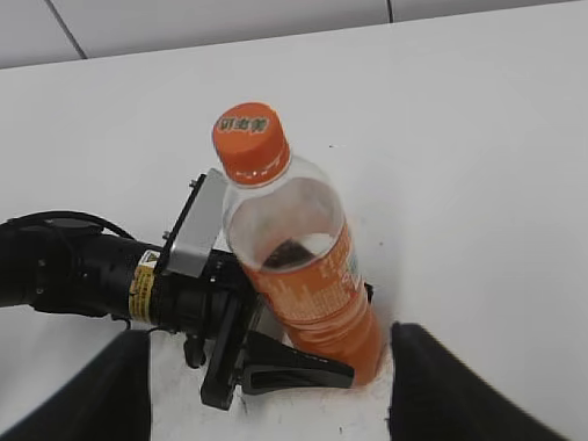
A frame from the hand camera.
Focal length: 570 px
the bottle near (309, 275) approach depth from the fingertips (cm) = 13.9
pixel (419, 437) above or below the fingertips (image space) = below
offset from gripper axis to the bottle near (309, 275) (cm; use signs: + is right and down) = 2.0, 4.7
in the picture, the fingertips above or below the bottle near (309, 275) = below
